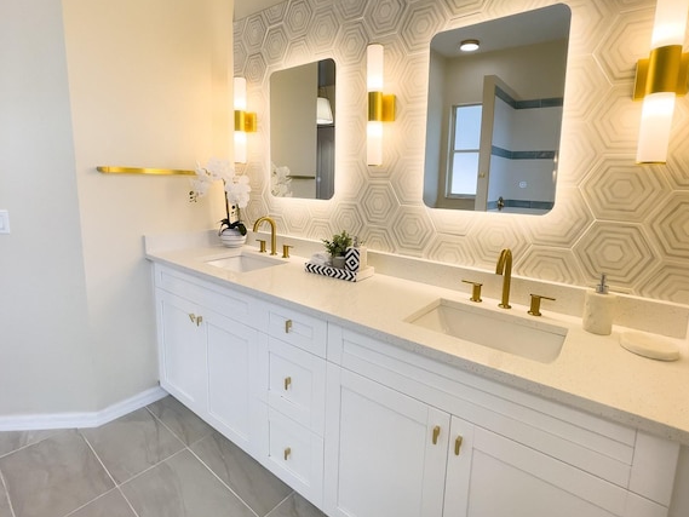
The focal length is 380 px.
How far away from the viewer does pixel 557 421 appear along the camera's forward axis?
0.86 m

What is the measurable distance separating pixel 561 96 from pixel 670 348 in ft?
2.83

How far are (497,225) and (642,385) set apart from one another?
0.75 metres

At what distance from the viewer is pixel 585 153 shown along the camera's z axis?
1.26 m

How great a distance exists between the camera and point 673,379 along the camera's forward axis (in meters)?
0.89

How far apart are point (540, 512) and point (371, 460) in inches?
20.1

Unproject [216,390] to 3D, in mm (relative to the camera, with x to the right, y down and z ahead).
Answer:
(-611, 631, 1856)

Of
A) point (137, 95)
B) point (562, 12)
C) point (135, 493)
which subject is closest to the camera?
point (562, 12)

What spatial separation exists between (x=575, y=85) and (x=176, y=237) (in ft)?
6.80

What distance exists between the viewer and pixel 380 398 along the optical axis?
3.89 feet

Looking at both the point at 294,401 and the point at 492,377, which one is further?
the point at 294,401

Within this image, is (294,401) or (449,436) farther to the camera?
(294,401)

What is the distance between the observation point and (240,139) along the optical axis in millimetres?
2340

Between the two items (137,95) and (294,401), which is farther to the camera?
(137,95)

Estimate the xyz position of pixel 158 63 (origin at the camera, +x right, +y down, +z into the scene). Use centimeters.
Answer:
(-97, -102, 204)

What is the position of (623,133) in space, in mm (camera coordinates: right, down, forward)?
(892, -399, 1188)

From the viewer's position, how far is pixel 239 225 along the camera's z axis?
7.73 feet

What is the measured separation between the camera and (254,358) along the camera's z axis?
1.60 m

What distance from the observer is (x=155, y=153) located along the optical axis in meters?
2.09

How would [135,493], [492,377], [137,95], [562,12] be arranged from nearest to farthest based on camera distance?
[492,377]
[562,12]
[135,493]
[137,95]

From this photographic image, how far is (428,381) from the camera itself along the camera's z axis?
1074 mm

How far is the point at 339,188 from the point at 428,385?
3.87 ft

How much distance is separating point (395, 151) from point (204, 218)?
1300mm
